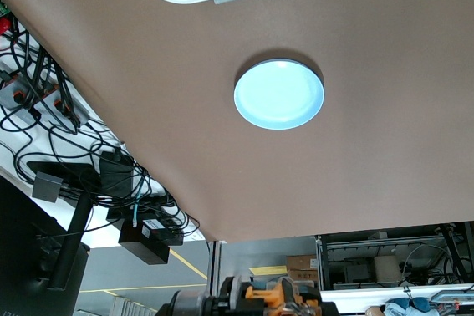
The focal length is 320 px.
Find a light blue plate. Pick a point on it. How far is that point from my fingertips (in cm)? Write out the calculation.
Where the fingertips would meet: at (248, 313), depth ≈ 16.4 cm
Light blue plate: at (279, 94), depth ≈ 69.0 cm
Forward = object depth - fingertip depth = 69.0 - 16.4 = 52.6 cm
Right of the fingertips ≈ 3.3 cm
Down from the fingertips ≈ -27.6 cm
Distance = √(forward² + right² + down²) = √(52.6² + 3.3² + (-27.6)²) = 59.5 cm
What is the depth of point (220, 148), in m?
0.853
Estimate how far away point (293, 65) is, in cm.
62.3
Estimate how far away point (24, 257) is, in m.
0.819
